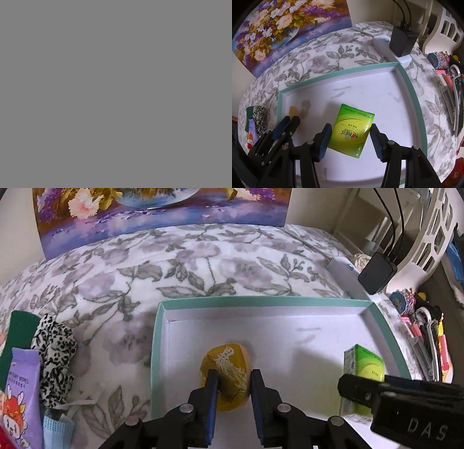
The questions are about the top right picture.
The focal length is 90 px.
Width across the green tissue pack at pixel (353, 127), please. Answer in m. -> I'd say 0.045 meters.
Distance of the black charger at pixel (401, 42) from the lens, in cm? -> Close to 12.2 centimeters.
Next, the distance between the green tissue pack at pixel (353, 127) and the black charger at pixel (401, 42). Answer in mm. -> Estimated: 178 millimeters.
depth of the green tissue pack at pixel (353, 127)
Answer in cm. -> That's 10.8 centimeters.
